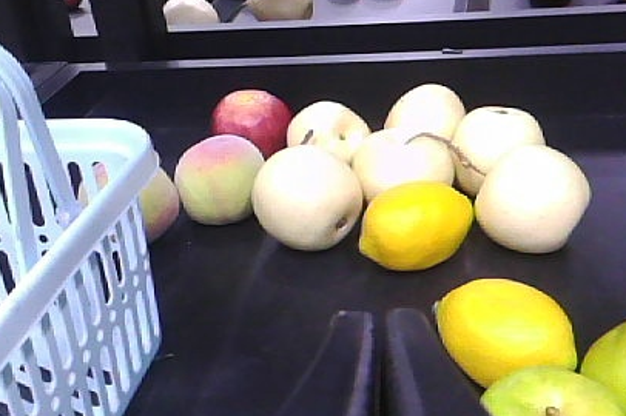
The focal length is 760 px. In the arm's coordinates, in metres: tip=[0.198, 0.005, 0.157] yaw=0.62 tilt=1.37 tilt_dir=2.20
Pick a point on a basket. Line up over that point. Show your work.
Basket: pixel (22, 328)
Where the gripper would land: below the image
Error right in the image ≈ -0.147 m
Error up in the image ≈ 0.153 m
Image right, in the arm's axes = (cos(yaw), sin(yaw)) = (cos(0.62), sin(0.62)) = (0.814, 0.581)
Image up, in the arm's axes = (-sin(yaw), cos(yaw)) = (-0.581, 0.814)
Move = error right · image right + error up · image up = -0.147 · (0.814, 0.581) + 0.153 · (-0.581, 0.814) = (-0.209, 0.039) m
Target = tip + move = (0.198, 0.005) + (-0.209, 0.039) = (-0.011, 0.044) m
Distance to move = √((-0.209)² + 0.039²) = 0.213 m
Already lined up (within 0.02 m)? 0.213 ≥ 0.02, so no
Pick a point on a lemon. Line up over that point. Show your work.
Lemon: pixel (418, 221)
Where the gripper would land: below the image
Error right in the image ≈ 0.033 m
Error up in the image ≈ 0.359 m
Image right, in the arm's axes = (cos(yaw), sin(yaw)) = (cos(0.62), sin(0.62)) = (0.814, 0.581)
Image up, in the arm's axes = (-sin(yaw), cos(yaw)) = (-0.581, 0.814)
Move = error right · image right + error up · image up = 0.033 · (0.814, 0.581) + 0.359 · (-0.581, 0.814) = (-0.182, 0.311) m
Target = tip + move = (0.198, 0.005) + (-0.182, 0.311) = (0.016, 0.316) m
Distance to move = √((-0.182)² + 0.311²) = 0.360 m
Already lined up (within 0.02 m)? 0.360 ≥ 0.02, so no
